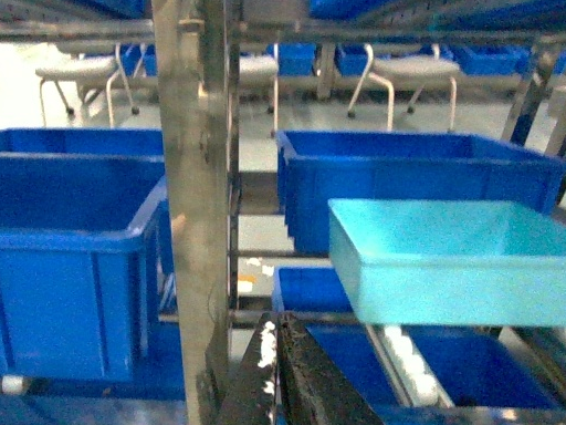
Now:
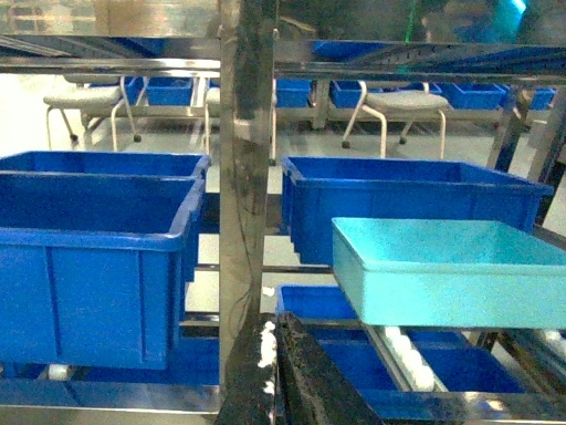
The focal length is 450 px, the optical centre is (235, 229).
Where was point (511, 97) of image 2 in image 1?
[530, 62]
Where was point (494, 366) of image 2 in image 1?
[502, 355]
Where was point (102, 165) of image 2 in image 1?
[87, 143]
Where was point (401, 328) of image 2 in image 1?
[403, 327]
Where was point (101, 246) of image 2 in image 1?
[46, 247]
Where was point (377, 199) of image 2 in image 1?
[379, 179]
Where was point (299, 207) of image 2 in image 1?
[292, 188]
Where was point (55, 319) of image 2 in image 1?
[3, 328]
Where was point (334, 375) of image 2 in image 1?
on the gripper
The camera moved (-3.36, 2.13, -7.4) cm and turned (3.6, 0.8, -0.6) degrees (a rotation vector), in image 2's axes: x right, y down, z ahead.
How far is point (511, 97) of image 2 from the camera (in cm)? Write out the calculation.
In image 1: (530, 62)
Lens distortion: small
Without the rotation = (530, 62) rotated by (-3.6, -0.8, 0.6) degrees = (517, 98)
Shift in x = 517 − 511 = 6 px, too small to triangulate
Depth by eye ≈ 104.7 cm
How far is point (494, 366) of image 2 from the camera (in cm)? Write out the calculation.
In image 1: (502, 355)
Lens distortion: small
Without the rotation = (502, 355) rotated by (-3.6, -0.8, 0.6) degrees = (497, 388)
Shift in y = 388 − 366 = 22 px
Pixels from centre = 388 − 229 = 159 px
Depth = (focal length × move down − pixels from centre × move ahead) ÷ shift = (450 × 2.13 − 159 × (-7.4)) ÷ 22 = (958.5 − (-1176.6)) ÷ 22 = 2135.1 ÷ 22 = 97.0 cm
